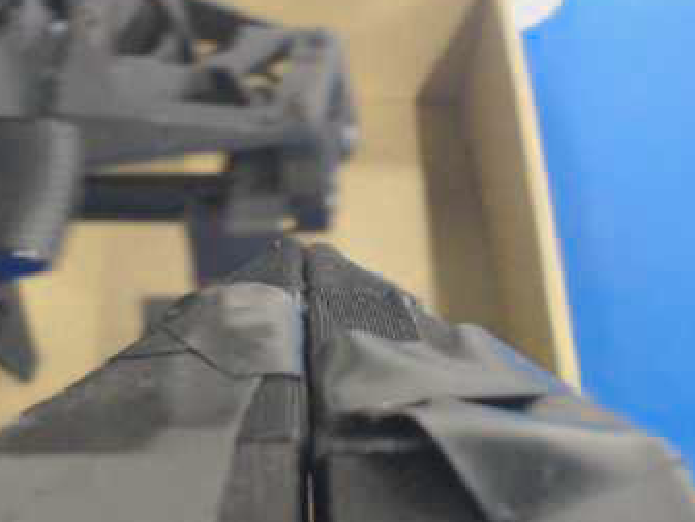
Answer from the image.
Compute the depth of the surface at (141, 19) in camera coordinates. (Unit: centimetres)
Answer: around 35.7cm
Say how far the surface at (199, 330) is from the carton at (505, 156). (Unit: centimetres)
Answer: around 38.5cm
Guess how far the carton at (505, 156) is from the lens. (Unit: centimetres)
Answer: around 46.9cm
